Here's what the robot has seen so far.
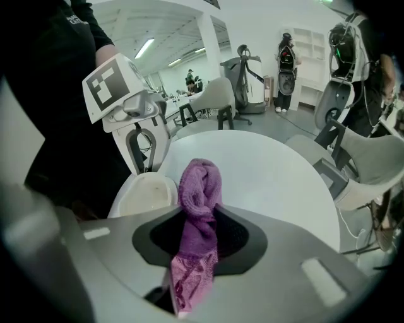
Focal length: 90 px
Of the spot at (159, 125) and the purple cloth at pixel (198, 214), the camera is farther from the spot at (159, 125).
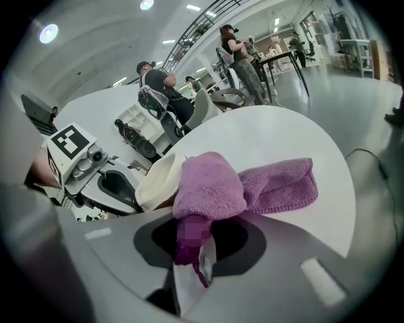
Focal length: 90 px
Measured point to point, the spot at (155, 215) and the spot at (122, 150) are 3.014 m apart.
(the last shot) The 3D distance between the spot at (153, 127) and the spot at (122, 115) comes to 1.048 m.
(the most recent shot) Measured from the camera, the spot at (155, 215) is 0.070 m away.
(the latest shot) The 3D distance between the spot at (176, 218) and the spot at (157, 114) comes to 1.293 m.
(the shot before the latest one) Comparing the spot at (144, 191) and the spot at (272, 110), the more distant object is the spot at (272, 110).
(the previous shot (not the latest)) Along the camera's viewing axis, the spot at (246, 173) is 0.180 m out.
